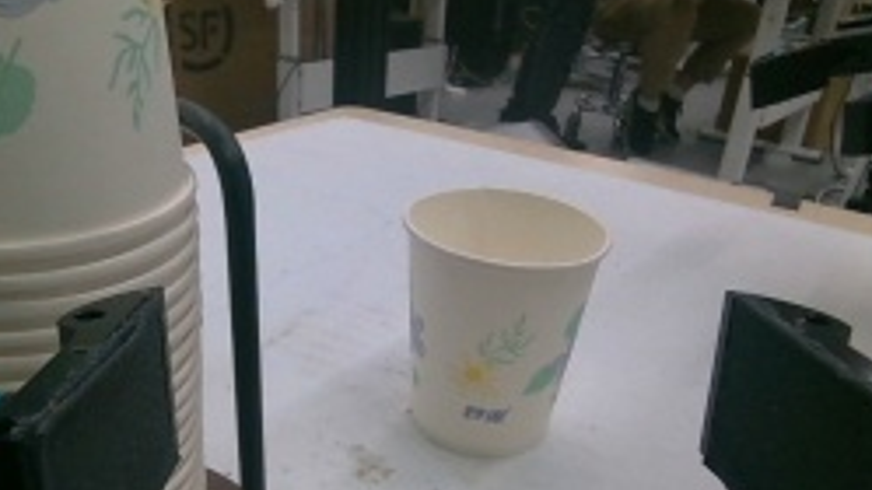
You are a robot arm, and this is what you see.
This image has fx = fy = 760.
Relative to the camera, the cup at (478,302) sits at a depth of 0.24 meters.
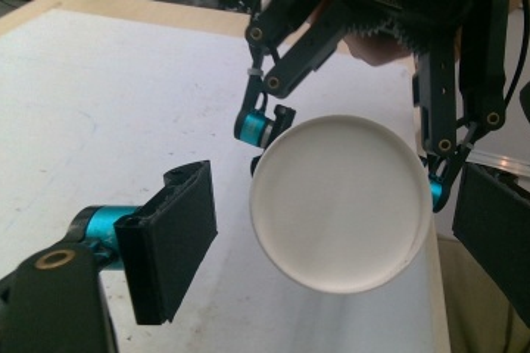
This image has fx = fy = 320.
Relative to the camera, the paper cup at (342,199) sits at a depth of 0.09 meters.
